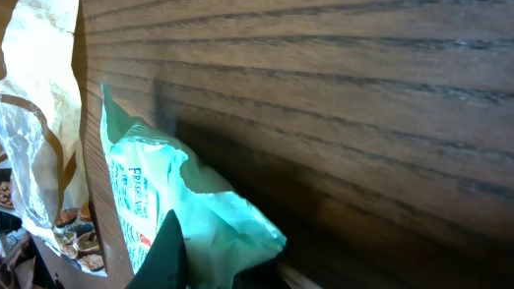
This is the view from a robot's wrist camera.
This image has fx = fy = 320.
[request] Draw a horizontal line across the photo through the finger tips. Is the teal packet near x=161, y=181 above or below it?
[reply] Above
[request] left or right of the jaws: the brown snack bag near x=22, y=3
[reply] left
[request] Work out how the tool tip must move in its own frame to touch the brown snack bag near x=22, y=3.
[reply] Left by 0.107 meters / up by 0.053 meters / forward by 0.107 meters
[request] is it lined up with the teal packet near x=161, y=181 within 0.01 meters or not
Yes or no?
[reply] No
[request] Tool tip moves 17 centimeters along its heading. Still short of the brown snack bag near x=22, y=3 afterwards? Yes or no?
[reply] No
